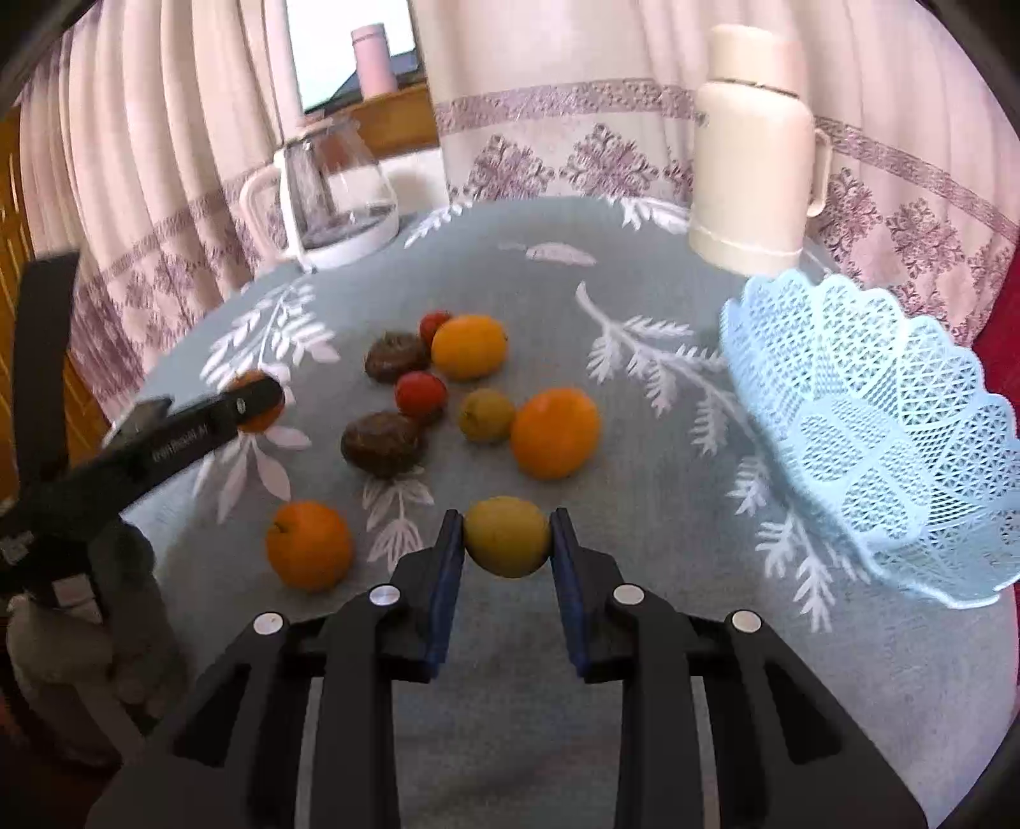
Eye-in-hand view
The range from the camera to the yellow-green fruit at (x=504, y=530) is 10.8 cm.
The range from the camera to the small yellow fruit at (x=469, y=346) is 21.9 cm.
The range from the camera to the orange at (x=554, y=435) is 16.2 cm.
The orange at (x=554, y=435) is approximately 3.8 cm in width.
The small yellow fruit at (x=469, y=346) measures 4.4 cm across.
